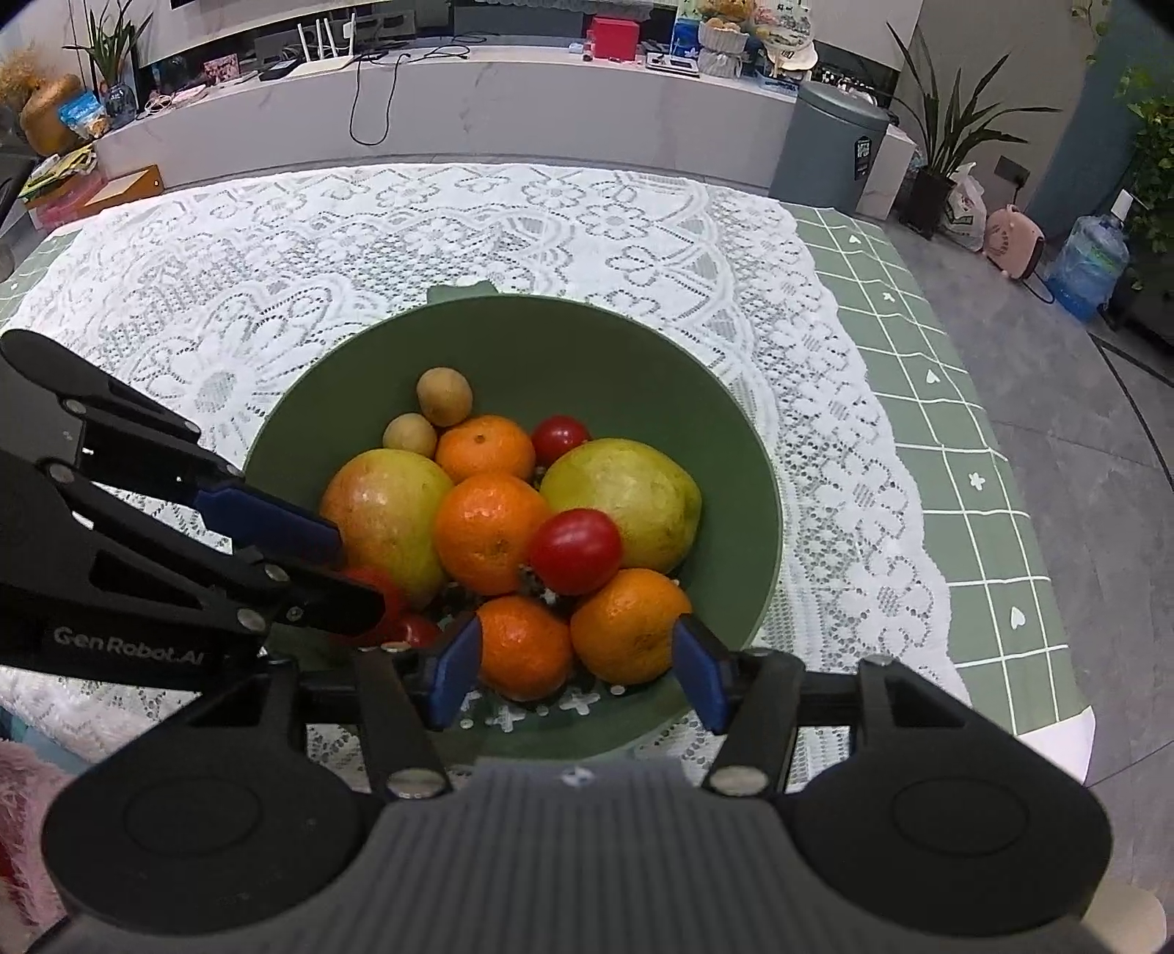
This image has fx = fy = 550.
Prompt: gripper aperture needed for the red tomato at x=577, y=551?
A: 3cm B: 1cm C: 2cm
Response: A

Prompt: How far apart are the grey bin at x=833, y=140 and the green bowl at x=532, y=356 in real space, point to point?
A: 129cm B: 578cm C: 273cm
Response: A

